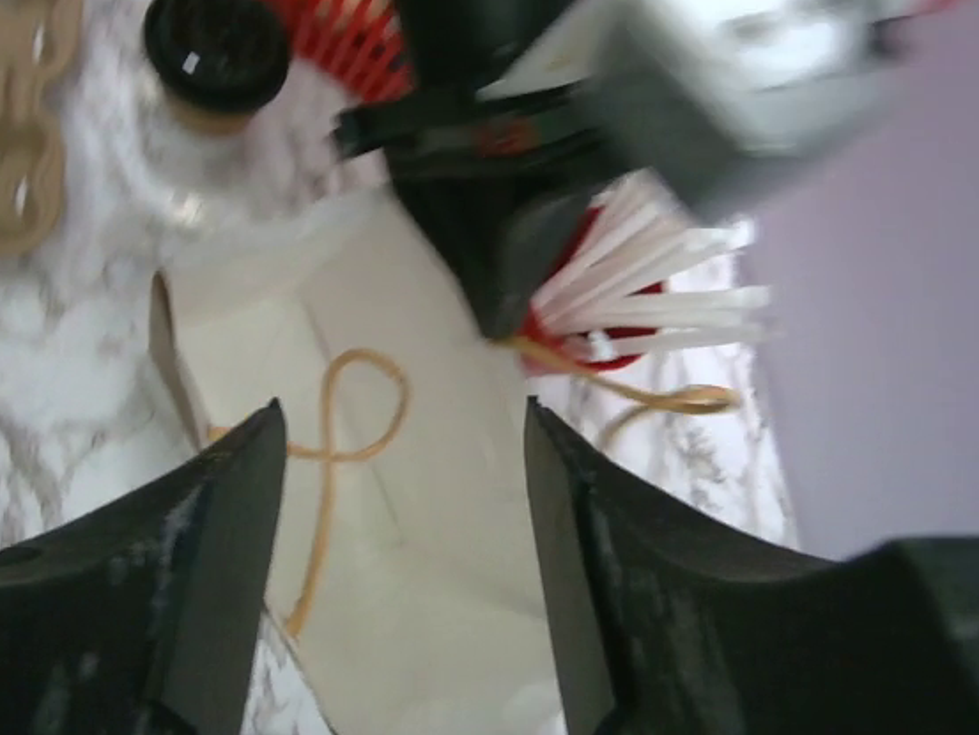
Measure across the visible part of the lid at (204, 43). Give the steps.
Actual size ≈ 8.6 cm
Edge pixels: (144, 28), (288, 64)
Apparent size = √((288 - 144)² + (64 - 28)²) = 148 px
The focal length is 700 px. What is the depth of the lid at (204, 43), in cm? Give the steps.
Distance = focal length · actual size / apparent size = 700 · 8.6 / 148 = 40.7 cm
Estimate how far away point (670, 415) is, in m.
0.638
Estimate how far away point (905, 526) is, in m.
0.580
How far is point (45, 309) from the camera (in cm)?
45.8
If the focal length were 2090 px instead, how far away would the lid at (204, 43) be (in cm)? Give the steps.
Distance = focal length · actual size / apparent size = 2090 · 8.6 / 148 = 121.4 cm
